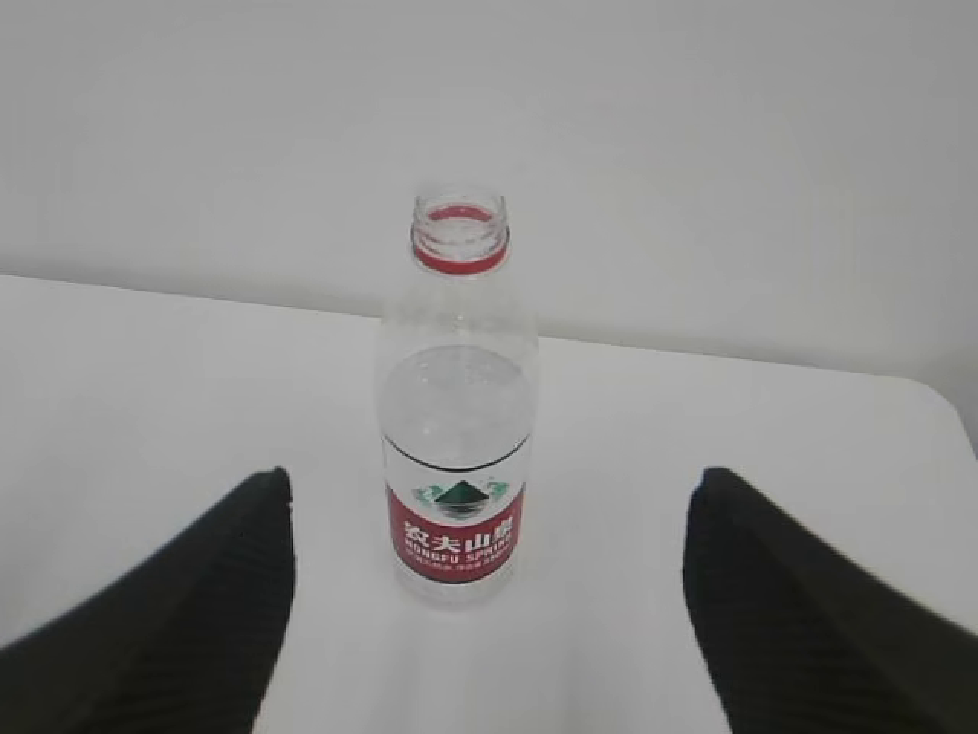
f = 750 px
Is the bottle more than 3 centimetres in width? Yes.
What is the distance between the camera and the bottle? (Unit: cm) 26.9 centimetres.
